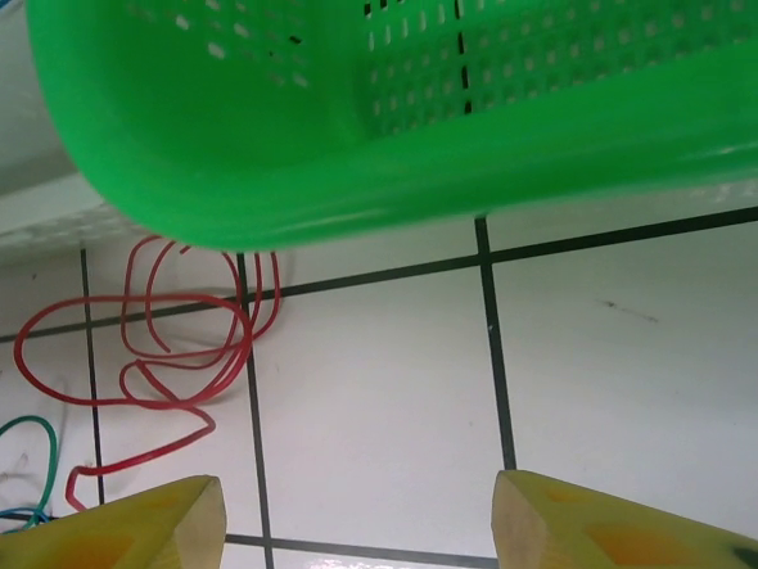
Tell me the end-effector-frame translation to the green basket seen at column 242, row 123. I need it in cm.

left by 3.2 cm, up by 5.6 cm, forward by 8.7 cm

Is the thin red coil leftward or rightward of the gripper?

left

Is the translucent white basket seen at column 14, row 201 located at the right of the gripper, in this picture? Reply YES or NO.

NO

Measured only along the gripper's pointing direction, how far away from the fingertips is the translucent white basket seen at column 14, row 201, in cm?

roughly 7.9 cm

Is the gripper going to be short of the thin red coil even after moving 6 cm in the direction it points? Reply YES or NO.

YES

